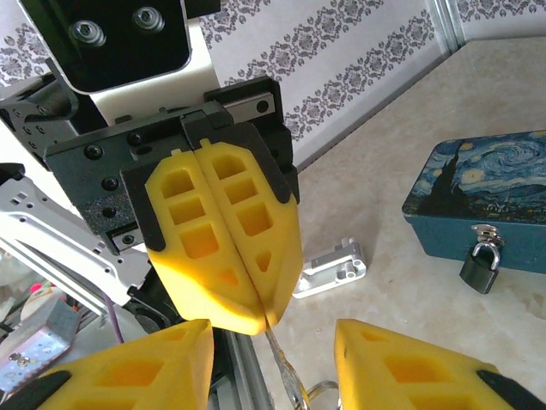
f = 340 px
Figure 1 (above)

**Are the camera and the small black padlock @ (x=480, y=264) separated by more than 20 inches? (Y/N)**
N

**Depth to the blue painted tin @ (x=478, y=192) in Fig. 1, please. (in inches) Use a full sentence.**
The estimated depth of the blue painted tin @ (x=478, y=192) in Fig. 1 from the camera is 13.2 inches.

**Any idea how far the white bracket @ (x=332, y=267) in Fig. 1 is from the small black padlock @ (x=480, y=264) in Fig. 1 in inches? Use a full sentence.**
The distance from the white bracket @ (x=332, y=267) in Fig. 1 to the small black padlock @ (x=480, y=264) in Fig. 1 is 6.9 inches.

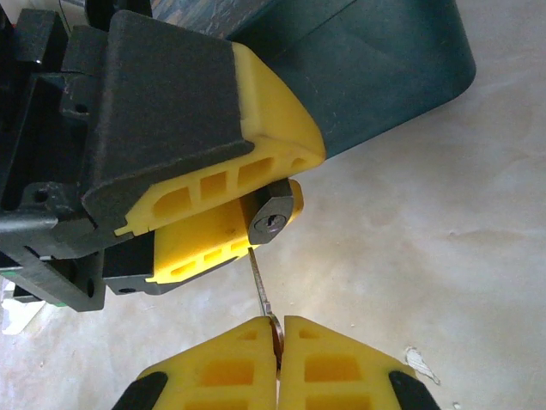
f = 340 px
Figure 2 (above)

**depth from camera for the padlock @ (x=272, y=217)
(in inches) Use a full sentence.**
The photo places the padlock @ (x=272, y=217) at a depth of 4.4 inches.

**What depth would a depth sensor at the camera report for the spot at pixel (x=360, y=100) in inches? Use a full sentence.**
From the viewpoint of this photo, the spot at pixel (x=360, y=100) is 5.0 inches away.

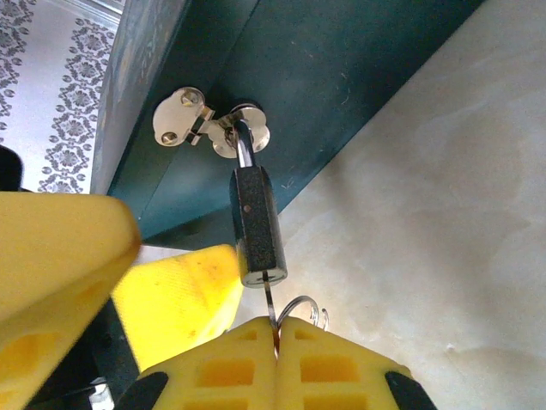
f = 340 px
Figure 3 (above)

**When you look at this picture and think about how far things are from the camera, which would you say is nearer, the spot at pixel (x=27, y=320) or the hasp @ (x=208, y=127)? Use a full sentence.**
Looking at the spot at pixel (x=27, y=320) and the hasp @ (x=208, y=127), what sits nearer the lens is the spot at pixel (x=27, y=320).

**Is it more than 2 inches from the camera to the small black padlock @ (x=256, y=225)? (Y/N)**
Y

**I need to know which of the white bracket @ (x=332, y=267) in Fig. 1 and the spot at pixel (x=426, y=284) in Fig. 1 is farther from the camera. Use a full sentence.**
Between the white bracket @ (x=332, y=267) in Fig. 1 and the spot at pixel (x=426, y=284) in Fig. 1, the one lying at greater depth is the white bracket @ (x=332, y=267) in Fig. 1.

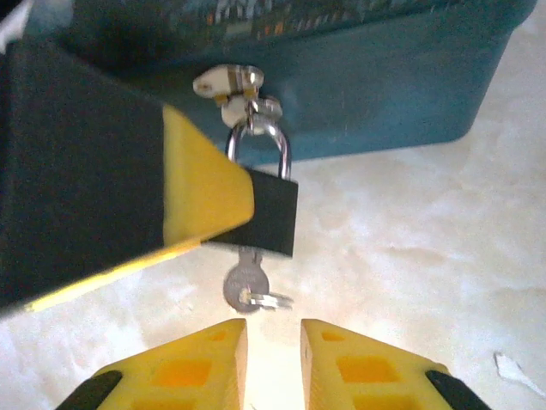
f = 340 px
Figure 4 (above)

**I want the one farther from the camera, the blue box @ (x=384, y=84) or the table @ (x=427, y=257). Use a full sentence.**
When the blue box @ (x=384, y=84) and the table @ (x=427, y=257) are compared by camera distance, the farther is the table.

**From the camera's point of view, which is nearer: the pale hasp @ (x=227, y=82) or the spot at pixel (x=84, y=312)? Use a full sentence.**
Weighing the pale hasp @ (x=227, y=82) against the spot at pixel (x=84, y=312) for camera distance, the nearer is the pale hasp @ (x=227, y=82).

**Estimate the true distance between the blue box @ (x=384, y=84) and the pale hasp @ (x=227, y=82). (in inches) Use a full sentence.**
From the blue box @ (x=384, y=84) to the pale hasp @ (x=227, y=82) it is 2.0 inches.

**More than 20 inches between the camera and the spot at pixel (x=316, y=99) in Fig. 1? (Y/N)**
Y

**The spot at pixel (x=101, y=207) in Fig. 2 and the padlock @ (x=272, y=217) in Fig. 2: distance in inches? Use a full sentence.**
The real-world distance between the spot at pixel (x=101, y=207) in Fig. 2 and the padlock @ (x=272, y=217) in Fig. 2 is approximately 2.2 inches.

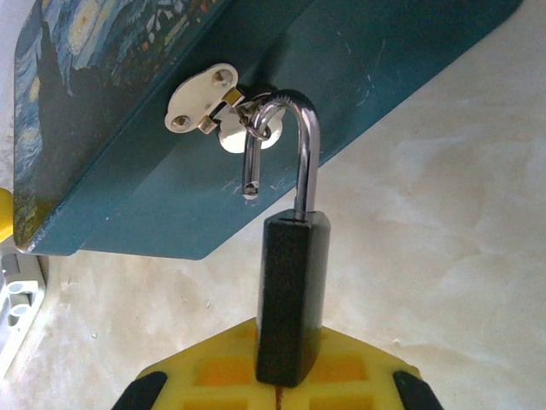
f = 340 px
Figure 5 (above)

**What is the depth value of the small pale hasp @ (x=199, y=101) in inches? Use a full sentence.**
Judging by eye, the small pale hasp @ (x=199, y=101) is 3.2 inches from the camera.

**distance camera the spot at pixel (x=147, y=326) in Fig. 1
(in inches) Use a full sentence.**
The photo places the spot at pixel (x=147, y=326) in Fig. 1 at a depth of 17.1 inches.

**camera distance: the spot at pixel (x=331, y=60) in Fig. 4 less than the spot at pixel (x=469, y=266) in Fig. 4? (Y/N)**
Y

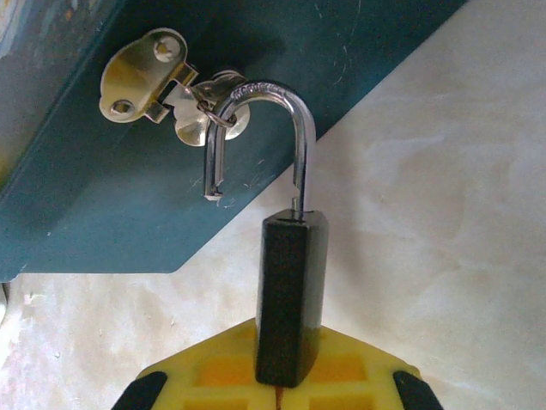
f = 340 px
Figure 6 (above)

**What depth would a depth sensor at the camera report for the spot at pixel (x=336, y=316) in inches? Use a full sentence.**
Seen from the camera, the spot at pixel (x=336, y=316) lies at a depth of 4.0 inches.

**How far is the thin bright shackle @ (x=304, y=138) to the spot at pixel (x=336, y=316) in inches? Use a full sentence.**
Going straight from the thin bright shackle @ (x=304, y=138) to the spot at pixel (x=336, y=316) covers 2.3 inches.

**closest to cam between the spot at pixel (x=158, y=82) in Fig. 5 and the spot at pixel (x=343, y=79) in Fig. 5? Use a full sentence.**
In the comparison between the spot at pixel (x=158, y=82) in Fig. 5 and the spot at pixel (x=343, y=79) in Fig. 5, the closer to the camera is the spot at pixel (x=158, y=82) in Fig. 5.

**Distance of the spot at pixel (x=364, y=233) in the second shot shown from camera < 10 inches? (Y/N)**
Y

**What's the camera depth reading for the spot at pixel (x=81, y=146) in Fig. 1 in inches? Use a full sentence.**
Seen from the camera, the spot at pixel (x=81, y=146) in Fig. 1 lies at a depth of 4.9 inches.

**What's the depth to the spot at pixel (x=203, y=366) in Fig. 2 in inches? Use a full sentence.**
Along the camera's viewing axis, the spot at pixel (x=203, y=366) in Fig. 2 is 2.7 inches out.

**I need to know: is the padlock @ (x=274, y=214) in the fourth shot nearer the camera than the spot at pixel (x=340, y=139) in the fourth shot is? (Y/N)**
Y

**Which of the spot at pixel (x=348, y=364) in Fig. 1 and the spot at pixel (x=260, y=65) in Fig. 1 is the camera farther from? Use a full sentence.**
Of the spot at pixel (x=348, y=364) in Fig. 1 and the spot at pixel (x=260, y=65) in Fig. 1, the more distant from the viewpoint is the spot at pixel (x=260, y=65) in Fig. 1.

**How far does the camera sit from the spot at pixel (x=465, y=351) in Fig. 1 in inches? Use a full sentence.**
The spot at pixel (x=465, y=351) in Fig. 1 appears at a camera distance of 12.1 inches.

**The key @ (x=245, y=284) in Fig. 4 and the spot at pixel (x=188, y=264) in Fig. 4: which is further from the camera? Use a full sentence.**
Of the key @ (x=245, y=284) in Fig. 4 and the spot at pixel (x=188, y=264) in Fig. 4, the one farther from the camera is the spot at pixel (x=188, y=264) in Fig. 4.

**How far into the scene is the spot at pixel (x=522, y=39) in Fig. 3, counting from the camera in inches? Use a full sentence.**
Seen from the camera, the spot at pixel (x=522, y=39) in Fig. 3 lies at a depth of 3.4 inches.

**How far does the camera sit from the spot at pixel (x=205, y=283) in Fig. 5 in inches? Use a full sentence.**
The spot at pixel (x=205, y=283) in Fig. 5 lies at roughly 6.3 inches from the camera.

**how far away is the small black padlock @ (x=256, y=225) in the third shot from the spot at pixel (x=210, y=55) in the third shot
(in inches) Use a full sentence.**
A string stretched from the spot at pixel (x=210, y=55) in the third shot to the small black padlock @ (x=256, y=225) in the third shot would measure 1.7 inches.

